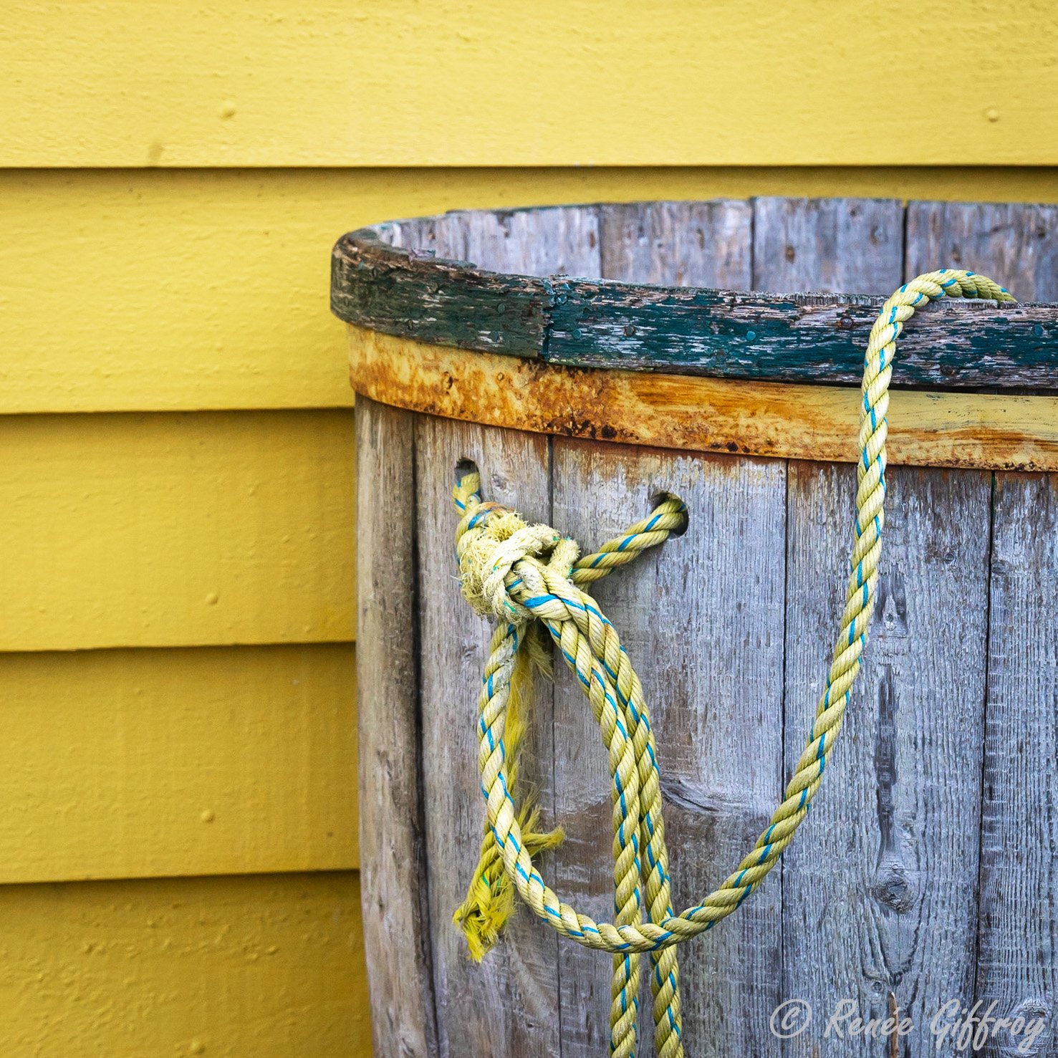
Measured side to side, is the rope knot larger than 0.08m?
No.
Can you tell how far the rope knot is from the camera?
0.798m.
